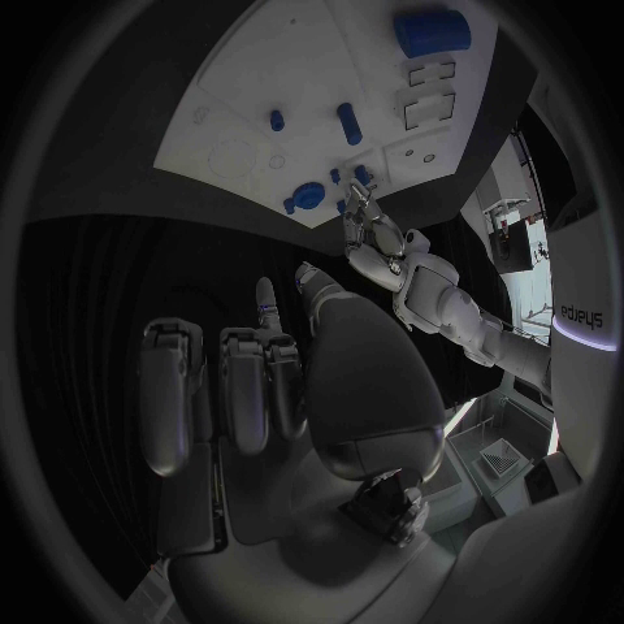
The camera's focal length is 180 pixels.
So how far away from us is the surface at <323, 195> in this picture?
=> Estimated at 29.9 cm.
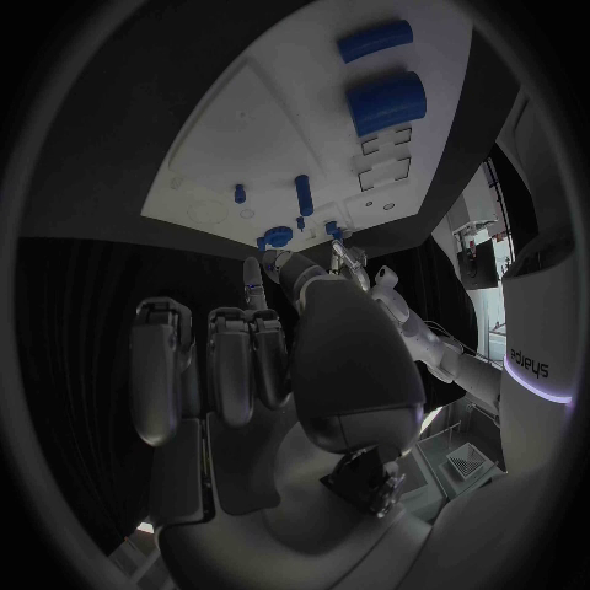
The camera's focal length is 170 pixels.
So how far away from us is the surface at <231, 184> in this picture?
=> Estimated at 16.2 cm.
